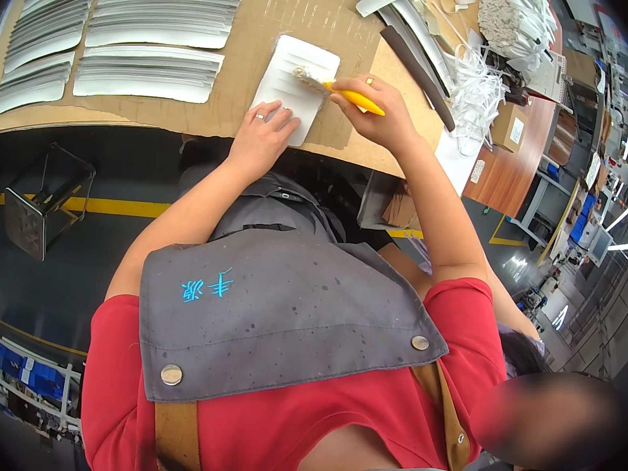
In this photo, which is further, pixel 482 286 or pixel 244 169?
pixel 244 169

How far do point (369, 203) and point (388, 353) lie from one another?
25.41 inches

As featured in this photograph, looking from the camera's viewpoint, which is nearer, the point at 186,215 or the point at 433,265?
the point at 186,215

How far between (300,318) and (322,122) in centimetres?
34.4

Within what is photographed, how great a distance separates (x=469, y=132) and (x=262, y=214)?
1.724ft

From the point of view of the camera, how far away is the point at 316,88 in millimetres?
335

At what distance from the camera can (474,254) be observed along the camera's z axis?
0.884ft

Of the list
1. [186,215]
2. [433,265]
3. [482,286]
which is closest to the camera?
[482,286]

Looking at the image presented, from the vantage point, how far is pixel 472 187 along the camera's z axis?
1.976 feet

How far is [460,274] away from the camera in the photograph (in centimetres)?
27.1

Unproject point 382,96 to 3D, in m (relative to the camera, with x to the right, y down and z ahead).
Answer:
(0.078, -0.152, 0.227)

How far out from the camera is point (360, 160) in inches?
17.11

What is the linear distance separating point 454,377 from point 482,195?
0.705 metres

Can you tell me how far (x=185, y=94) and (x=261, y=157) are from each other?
161 mm

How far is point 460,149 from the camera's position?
0.494m

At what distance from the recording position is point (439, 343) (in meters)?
0.158

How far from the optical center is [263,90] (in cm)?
31.6

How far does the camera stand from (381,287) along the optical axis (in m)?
0.198

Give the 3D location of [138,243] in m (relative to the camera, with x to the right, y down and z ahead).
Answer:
(-0.204, 0.011, 0.229)

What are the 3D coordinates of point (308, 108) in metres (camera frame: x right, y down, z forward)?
(-0.008, -0.207, 0.358)

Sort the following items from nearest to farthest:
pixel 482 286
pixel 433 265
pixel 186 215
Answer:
pixel 482 286 < pixel 186 215 < pixel 433 265

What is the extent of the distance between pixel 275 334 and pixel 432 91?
514 millimetres
